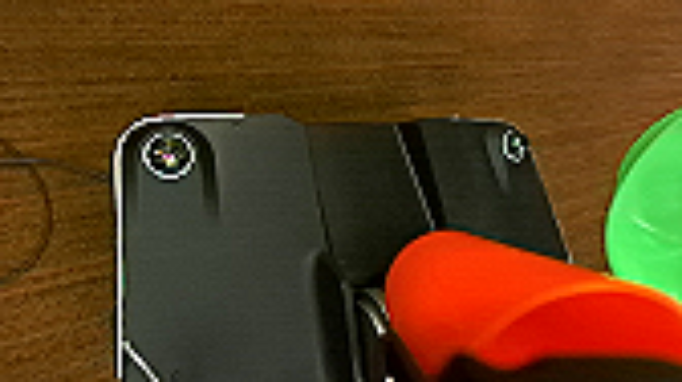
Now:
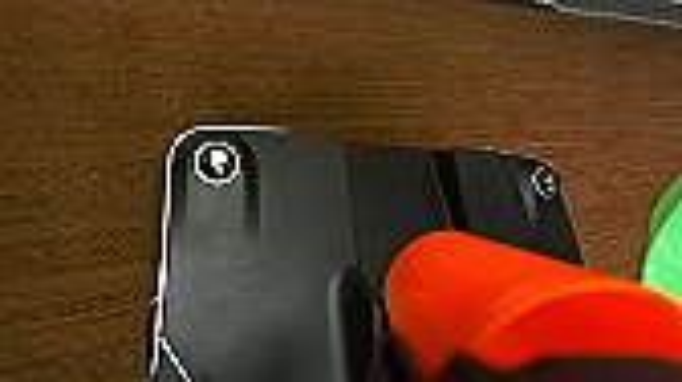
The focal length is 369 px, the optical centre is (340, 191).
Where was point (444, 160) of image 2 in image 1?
[411, 132]
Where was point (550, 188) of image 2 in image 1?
[518, 151]
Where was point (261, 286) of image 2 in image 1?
[228, 279]
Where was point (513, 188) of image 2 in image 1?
[483, 156]
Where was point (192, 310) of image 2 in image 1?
[156, 311]
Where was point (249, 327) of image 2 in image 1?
[219, 321]
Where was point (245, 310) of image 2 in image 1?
[213, 305]
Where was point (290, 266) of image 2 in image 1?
[256, 255]
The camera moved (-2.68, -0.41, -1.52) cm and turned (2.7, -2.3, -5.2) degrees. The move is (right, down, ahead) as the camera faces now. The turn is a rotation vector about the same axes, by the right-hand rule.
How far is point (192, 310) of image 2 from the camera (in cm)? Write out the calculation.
Match in image 1: (156, 311)
Lens distortion: small
Corrected for the turn = (156, 311) rotated by (-2.7, 2.3, 5.2) degrees = (161, 311)
Shift in x = 161 - 192 = -31 px
Pixels from centre = 161 - 340 = -179 px
Depth = (focal length × move right - pixels from centre × move ahead) / shift = (369 × (-2.68) - (-179) × (-1.52)) / (-31) = (-988.92 - 272.08) / (-31) = -1261 / (-31) = 40.7 cm
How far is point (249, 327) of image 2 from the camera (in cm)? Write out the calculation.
Match in image 1: (219, 321)
Lens distortion: small
Corrected for the turn = (219, 321) rotated by (-2.7, 2.3, 5.2) degrees = (221, 328)
Shift in x = 221 - 249 = -28 px
Pixels from centre = 221 - 340 = -119 px
Depth = (focal length × move right - pixels from centre × move ahead) / shift = (369 × (-2.68) - (-119) × (-1.52)) / (-28) = (-988.92 - 180.88) / (-28) = -1169.8 / (-28) = 41.8 cm
